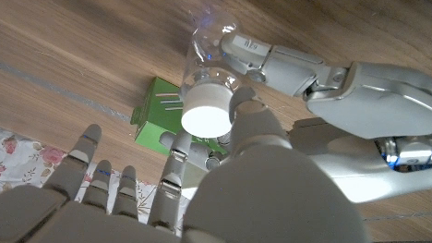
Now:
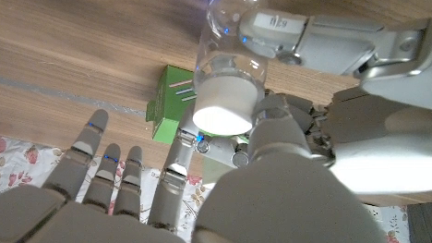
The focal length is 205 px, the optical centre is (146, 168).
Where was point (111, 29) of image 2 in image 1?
[109, 34]
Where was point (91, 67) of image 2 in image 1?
[86, 66]
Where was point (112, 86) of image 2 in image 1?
[103, 87]
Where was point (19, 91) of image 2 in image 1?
[10, 76]
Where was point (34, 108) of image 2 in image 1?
[22, 96]
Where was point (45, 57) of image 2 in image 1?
[43, 48]
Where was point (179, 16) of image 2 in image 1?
[171, 35]
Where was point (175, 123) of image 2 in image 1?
[158, 128]
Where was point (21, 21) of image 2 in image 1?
[26, 10]
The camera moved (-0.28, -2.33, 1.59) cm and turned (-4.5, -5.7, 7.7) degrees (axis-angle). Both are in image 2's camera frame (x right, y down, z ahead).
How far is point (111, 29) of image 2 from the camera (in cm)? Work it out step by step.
Match in image 1: (109, 34)
Lens distortion: small, but non-square pixels can throw off triangulation
Depth ≈ 23.0 cm
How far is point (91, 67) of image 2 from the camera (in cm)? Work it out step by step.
Match in image 1: (86, 66)
Lens distortion: small, but non-square pixels can throw off triangulation
Depth ≈ 28.6 cm
